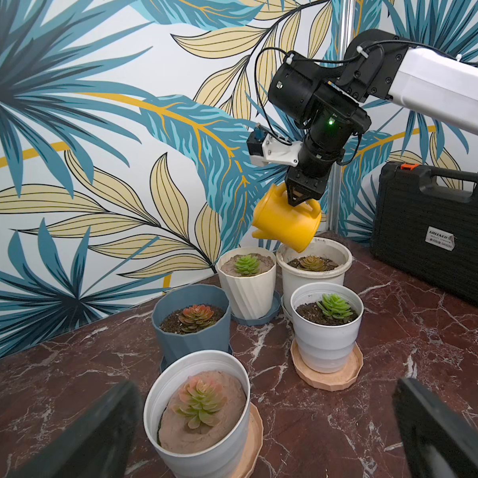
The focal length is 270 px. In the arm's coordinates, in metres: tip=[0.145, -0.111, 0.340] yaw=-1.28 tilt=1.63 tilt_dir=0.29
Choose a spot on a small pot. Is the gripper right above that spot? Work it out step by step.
Small pot: at (326, 342)
Spot straight below the gripper: below the image
Gap right in the image ~ 0.100 m
Gap up in the image ~ 0.277 m
Image right, in the arm's axes = (cos(yaw), sin(yaw)) = (cos(-1.28), sin(-1.28)) = (0.287, -0.958)
Image up, in the arm's axes = (-sin(yaw), cos(yaw)) = (0.958, 0.287)
Move = gap right * image right + gap up * image up = 0.100 * (0.287, -0.958) + 0.277 * (0.958, 0.287) = (0.294, -0.016) m
Target = tip + move = (0.145, -0.111) + (0.294, -0.016) = (0.439, -0.127) m
Length of the move = sqrt(0.294**2 + (-0.016)**2) = 0.294 m
Lined up (within 0.02 m)? 0.294 >= 0.02, so no
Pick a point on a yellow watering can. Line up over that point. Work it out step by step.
Yellow watering can: at (283, 223)
Spot straight below the gripper: below the image
Gap right in the image ~ 0.034 m
Gap up in the image ~ 0.429 m
Image right, in the arm's axes = (cos(yaw), sin(yaw)) = (cos(-1.28), sin(-1.28)) = (0.287, -0.958)
Image up, in the arm's axes = (-sin(yaw), cos(yaw)) = (0.958, 0.287)
Move = gap right * image right + gap up * image up = 0.034 * (0.287, -0.958) + 0.429 * (0.958, 0.287) = (0.421, 0.091) m
Target = tip + move = (0.145, -0.111) + (0.421, 0.091) = (0.566, -0.020) m
Length of the move = sqrt(0.421**2 + 0.091**2) = 0.431 m
Lined up to begin with (within 0.02 m)? 0.431 >= 0.02, so no
